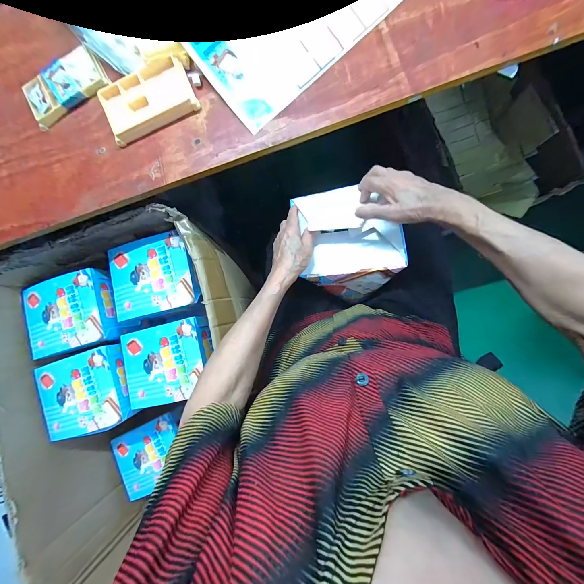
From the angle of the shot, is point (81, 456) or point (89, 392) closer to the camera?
point (89, 392)

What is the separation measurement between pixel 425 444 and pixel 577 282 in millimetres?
212

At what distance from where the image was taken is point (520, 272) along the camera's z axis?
10.83 inches

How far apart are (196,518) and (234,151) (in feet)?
1.37

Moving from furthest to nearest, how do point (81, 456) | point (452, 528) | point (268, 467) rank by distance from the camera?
point (81, 456) → point (268, 467) → point (452, 528)

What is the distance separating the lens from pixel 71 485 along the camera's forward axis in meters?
0.52

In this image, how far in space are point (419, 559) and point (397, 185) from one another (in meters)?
0.35

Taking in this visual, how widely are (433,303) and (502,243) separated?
0.22m

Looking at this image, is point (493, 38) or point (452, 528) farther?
point (493, 38)

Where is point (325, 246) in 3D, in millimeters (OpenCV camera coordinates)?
(54, -74, 424)

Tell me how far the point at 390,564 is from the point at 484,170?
1167mm

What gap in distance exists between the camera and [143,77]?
38.4 cm

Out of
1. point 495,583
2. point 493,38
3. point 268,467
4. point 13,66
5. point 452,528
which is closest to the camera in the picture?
point 495,583

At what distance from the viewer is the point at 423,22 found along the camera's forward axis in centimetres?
35.8

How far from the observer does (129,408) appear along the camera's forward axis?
0.50 metres

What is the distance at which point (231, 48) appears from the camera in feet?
1.21

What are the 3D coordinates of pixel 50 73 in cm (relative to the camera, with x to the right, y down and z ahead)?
(-38.1, -34.5, 41.3)

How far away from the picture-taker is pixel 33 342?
0.52 m

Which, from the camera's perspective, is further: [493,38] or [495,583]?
[493,38]

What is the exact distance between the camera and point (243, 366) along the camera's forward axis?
328 mm

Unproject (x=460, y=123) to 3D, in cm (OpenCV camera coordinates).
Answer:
(60.0, -60.0, 92.9)

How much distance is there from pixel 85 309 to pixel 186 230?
26.5cm

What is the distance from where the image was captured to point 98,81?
1.357 ft
